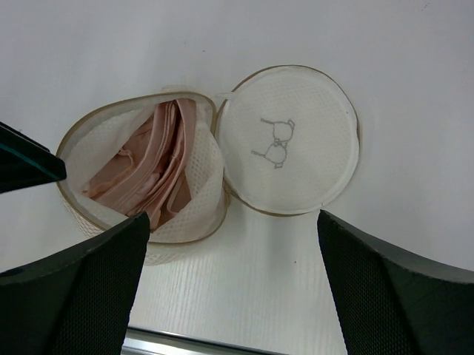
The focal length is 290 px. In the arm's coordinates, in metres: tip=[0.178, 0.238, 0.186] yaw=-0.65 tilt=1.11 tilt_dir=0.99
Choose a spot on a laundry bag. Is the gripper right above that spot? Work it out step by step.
Laundry bag: at (196, 200)
Spot straight below the gripper: (255, 234)
Offset right in the picture ≈ -0.051 m
Offset up in the picture ≈ 0.029 m
Picture right, in the arm's axes = (cos(yaw), sin(yaw)) = (cos(-0.65), sin(-0.65)) = (0.796, -0.605)
Picture up, in the arm's axes = (-sin(yaw), cos(yaw)) = (0.605, 0.796)
Move = offset right · picture right + offset up · picture up = -0.051 · (0.796, -0.605) + 0.029 · (0.605, 0.796) = (-0.023, 0.054) m
New position = tip + move = (0.178, 0.238) + (-0.023, 0.054) = (0.155, 0.292) m
Distance to move = √((-0.023)² + 0.054²) = 0.059 m
Lined up (within 0.02 m)? 0.059 ≥ 0.02, so no
